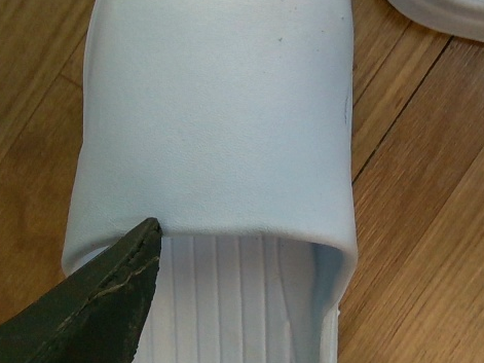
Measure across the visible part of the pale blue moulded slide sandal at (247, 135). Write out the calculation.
Real size ≈ 8.6 cm
Edges: (83, 135), (349, 135)
Apparent size = 349 - 83 = 266 px
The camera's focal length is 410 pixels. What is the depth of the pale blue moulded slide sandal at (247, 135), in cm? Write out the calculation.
Depth = focal length * real size / apparent size = 410 * 8.6 / 266 = 13.3 cm
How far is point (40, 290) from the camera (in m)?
0.163
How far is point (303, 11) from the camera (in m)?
0.134
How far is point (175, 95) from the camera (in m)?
0.119
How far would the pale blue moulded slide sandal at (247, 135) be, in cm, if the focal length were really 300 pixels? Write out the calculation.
Depth = focal length * real size / apparent size = 300 * 8.6 / 266 = 9.7 cm
